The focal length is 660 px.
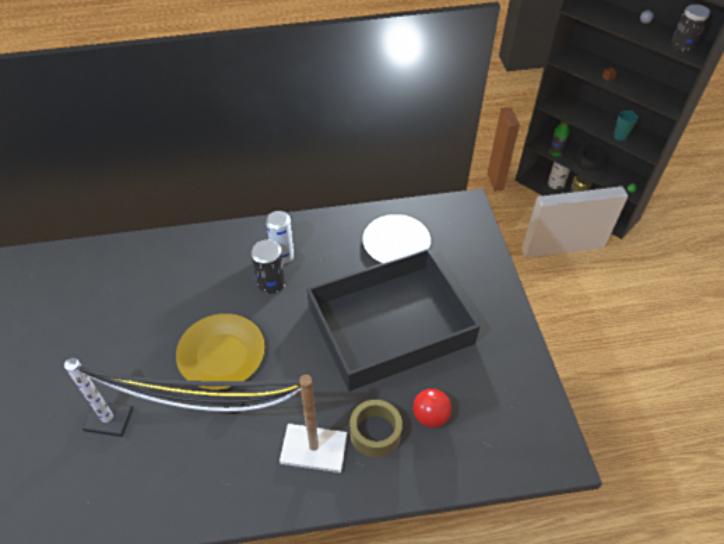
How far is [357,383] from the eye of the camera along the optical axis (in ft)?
4.392

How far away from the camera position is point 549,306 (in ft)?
8.296

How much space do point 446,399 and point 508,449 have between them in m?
0.152

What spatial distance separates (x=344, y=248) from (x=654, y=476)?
51.57 inches

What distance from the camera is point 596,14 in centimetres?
231.0

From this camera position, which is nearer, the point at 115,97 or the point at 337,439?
the point at 337,439

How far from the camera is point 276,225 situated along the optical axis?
145.6 centimetres

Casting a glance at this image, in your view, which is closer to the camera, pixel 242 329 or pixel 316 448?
pixel 316 448

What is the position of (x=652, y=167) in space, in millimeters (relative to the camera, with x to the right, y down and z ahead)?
(1131, -408, 2631)

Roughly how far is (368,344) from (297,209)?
58.6 cm

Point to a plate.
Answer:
(220, 350)

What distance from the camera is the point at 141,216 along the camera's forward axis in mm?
1772

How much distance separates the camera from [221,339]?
142.2 cm

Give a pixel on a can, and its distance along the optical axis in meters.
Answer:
[281, 234], 1.474 meters

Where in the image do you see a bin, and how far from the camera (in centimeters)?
[392, 318], 146.2 centimeters

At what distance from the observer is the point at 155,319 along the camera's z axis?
4.782 ft

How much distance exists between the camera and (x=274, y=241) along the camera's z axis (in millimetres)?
1493

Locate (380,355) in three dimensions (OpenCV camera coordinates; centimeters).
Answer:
(4.0, 17.9, 140.1)

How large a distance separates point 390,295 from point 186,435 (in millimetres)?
540

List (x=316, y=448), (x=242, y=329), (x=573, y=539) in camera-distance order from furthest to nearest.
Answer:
(x=573, y=539), (x=242, y=329), (x=316, y=448)
